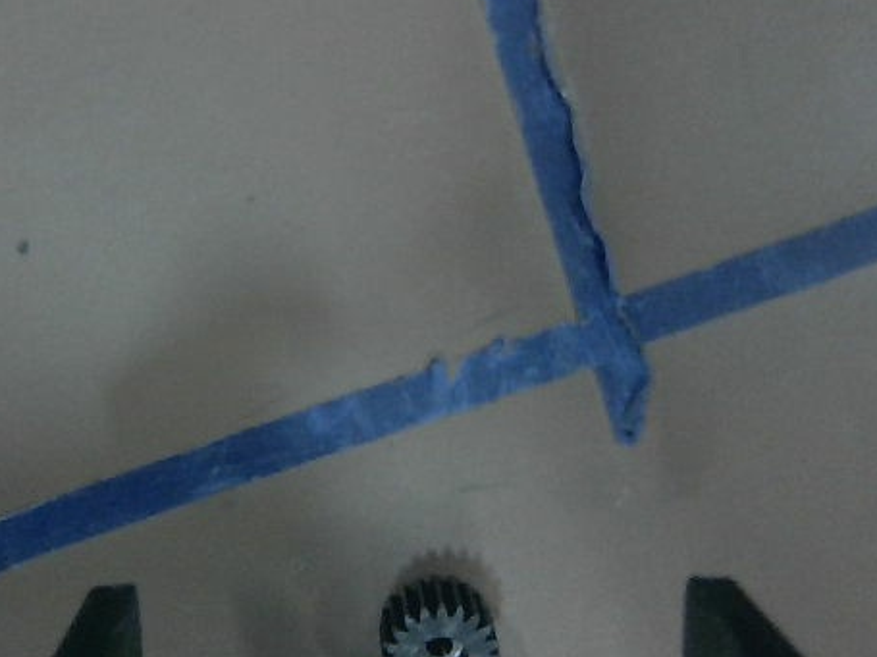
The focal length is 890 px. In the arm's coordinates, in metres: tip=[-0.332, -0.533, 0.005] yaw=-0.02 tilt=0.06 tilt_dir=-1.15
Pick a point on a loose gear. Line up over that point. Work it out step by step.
Loose gear: at (438, 650)
Spot straight below the gripper: (399, 566)
Gap right in the image ~ 0.007 m
Gap up in the image ~ -0.014 m
Image right, in the arm's axes = (cos(yaw), sin(yaw)) = (cos(-0.02), sin(-0.02)) = (1.000, -0.020)
Image up, in the arm's axes = (-sin(yaw), cos(yaw)) = (0.020, 1.000)
Move = gap right * image right + gap up * image up = 0.007 * (1.000, -0.020) + (-0.014) * (0.020, 1.000) = (0.007, -0.014) m
Goal = tip + move = (-0.332, -0.533) + (0.007, -0.014) = (-0.325, -0.547) m
Length of the move = sqrt(0.007**2 + (-0.014)**2) = 0.016 m
Lined up to begin with (within 0.02 m)? 0.016 < 0.02, so yes
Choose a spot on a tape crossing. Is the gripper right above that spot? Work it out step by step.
Tape crossing: at (606, 341)
Spot straight below the gripper: (399, 566)
Gap right in the image ~ 0.038 m
Gap up in the image ~ 0.044 m
Image right, in the arm's axes = (cos(yaw), sin(yaw)) = (cos(-0.02), sin(-0.02)) = (1.000, -0.020)
Image up, in the arm's axes = (-sin(yaw), cos(yaw)) = (0.020, 1.000)
Move = gap right * image right + gap up * image up = 0.038 * (1.000, -0.020) + 0.044 * (0.020, 1.000) = (0.039, 0.043) m
Goal = tip + move = (-0.332, -0.533) + (0.039, 0.043) = (-0.293, -0.490) m
Length of the move = sqrt(0.039**2 + 0.043**2) = 0.058 m
Lined up (within 0.02 m)? 0.058 >= 0.02, so no
